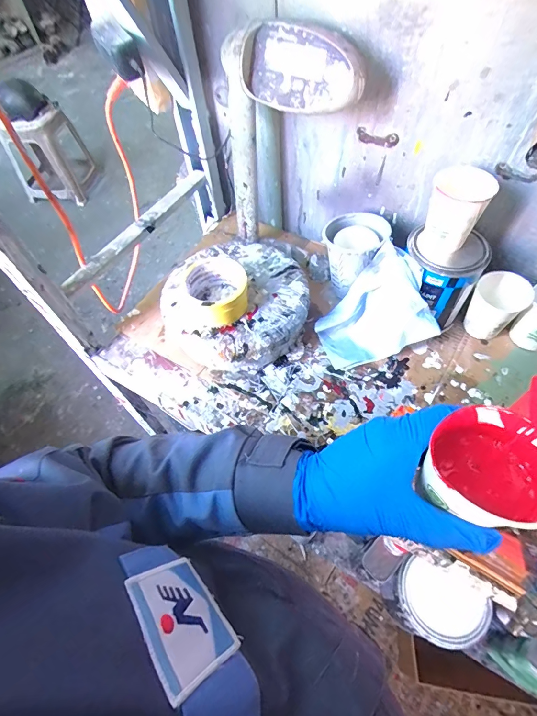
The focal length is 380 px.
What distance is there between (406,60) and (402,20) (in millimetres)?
37

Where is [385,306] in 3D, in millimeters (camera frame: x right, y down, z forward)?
(171, -75, 546)

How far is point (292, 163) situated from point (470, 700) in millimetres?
1425

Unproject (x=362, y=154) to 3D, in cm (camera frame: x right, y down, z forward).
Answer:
(13.7, -29.6, 54.8)

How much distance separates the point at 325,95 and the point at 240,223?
25.4 cm

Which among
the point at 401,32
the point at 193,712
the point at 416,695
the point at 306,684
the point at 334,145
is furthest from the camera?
the point at 416,695

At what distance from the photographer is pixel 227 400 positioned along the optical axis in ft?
1.833

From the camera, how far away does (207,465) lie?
30.4cm

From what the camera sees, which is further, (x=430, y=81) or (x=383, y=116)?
(x=383, y=116)

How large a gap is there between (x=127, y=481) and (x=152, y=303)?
1.311ft

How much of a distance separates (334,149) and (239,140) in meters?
0.143

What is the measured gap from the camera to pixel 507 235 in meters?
0.524

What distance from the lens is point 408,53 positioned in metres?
0.428

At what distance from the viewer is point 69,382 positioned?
171.0 cm

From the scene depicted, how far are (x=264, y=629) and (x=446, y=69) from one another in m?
0.573

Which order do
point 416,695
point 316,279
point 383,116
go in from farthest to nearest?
point 416,695
point 316,279
point 383,116

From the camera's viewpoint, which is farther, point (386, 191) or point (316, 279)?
point (316, 279)

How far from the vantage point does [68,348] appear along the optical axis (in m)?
1.693

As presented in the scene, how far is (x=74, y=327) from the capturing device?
56.4 centimetres

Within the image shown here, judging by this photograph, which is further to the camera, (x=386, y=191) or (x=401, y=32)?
(x=386, y=191)

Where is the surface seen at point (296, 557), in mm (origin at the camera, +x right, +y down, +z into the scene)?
(92, 645, 1214)

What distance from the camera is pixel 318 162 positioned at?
0.592 m

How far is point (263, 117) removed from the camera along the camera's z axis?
571 millimetres
